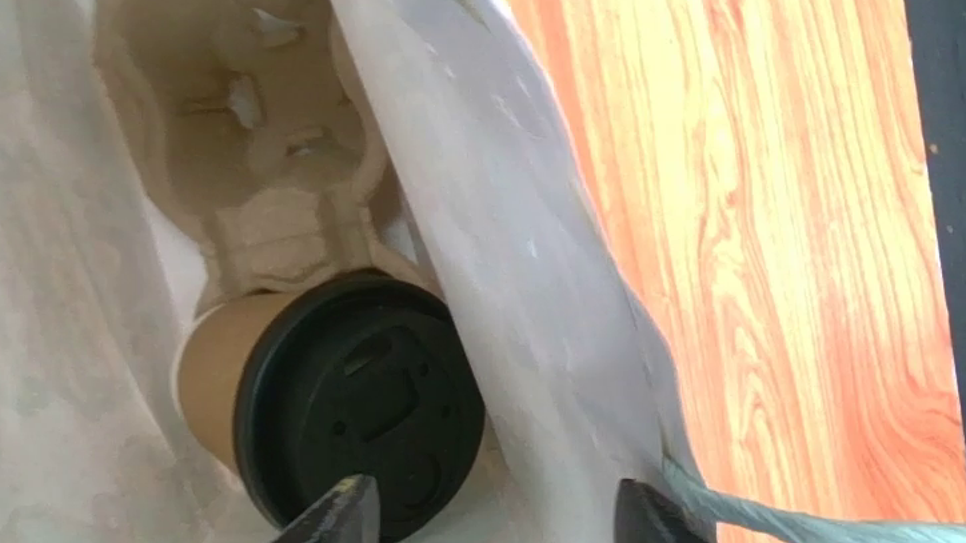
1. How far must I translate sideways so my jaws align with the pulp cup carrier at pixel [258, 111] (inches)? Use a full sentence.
The arm's lateral step to align the jaws with the pulp cup carrier at pixel [258, 111] is 3.8 in left.
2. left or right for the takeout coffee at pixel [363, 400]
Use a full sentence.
To center on the takeout coffee at pixel [363, 400], the arm must translate left.
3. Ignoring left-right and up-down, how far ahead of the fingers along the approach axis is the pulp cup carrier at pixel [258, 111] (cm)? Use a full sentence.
The pulp cup carrier at pixel [258, 111] lies ahead of the gripper tips, along the gripper axis, by 21.9 cm.
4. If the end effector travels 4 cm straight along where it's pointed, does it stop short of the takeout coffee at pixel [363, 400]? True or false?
true
